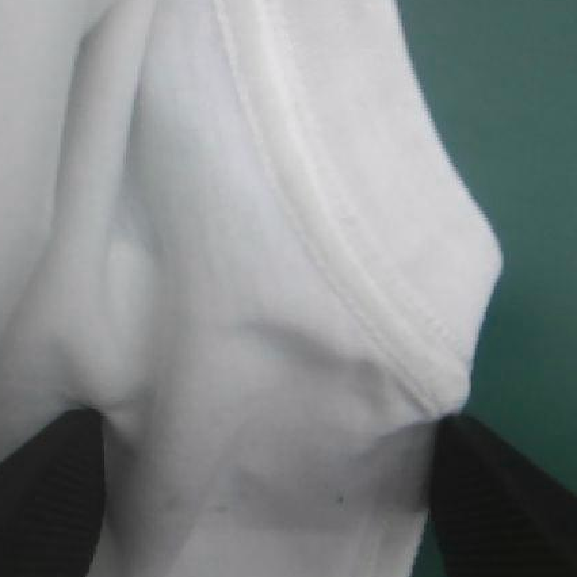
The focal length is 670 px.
lateral correction for the stitched hem at x=371, y=295 ... Right
